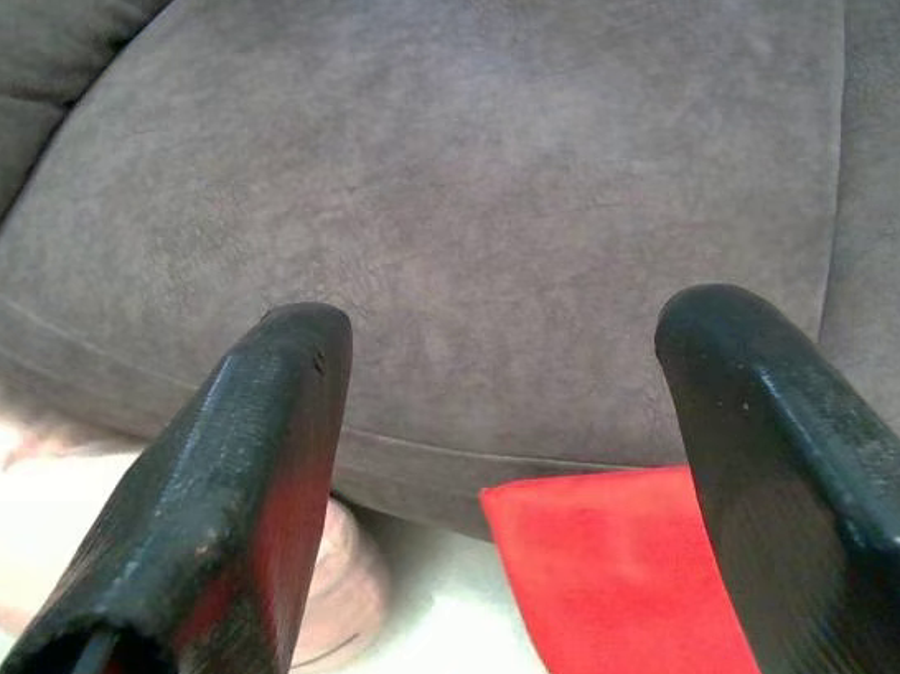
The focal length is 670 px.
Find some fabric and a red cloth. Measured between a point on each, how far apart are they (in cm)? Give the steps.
Fabric: pixel (482, 124), depth ≈ 37.2 cm
Red cloth: pixel (607, 552), depth ≈ 27.0 cm
Gap across the image ≈ 20.3 cm
Depth gap = 37.2 − 27.0 = 10.2 cm
Distance = √(gap across the image² + depth gap²) = √(20.3² + 10.2²) = 22.7 cm
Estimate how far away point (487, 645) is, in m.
0.64
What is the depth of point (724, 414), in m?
0.08
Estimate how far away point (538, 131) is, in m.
0.37
